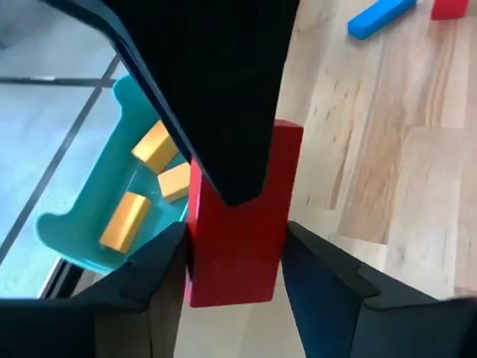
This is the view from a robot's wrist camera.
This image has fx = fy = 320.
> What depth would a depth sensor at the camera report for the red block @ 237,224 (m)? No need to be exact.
0.09 m
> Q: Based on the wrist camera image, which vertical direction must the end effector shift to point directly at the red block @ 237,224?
up
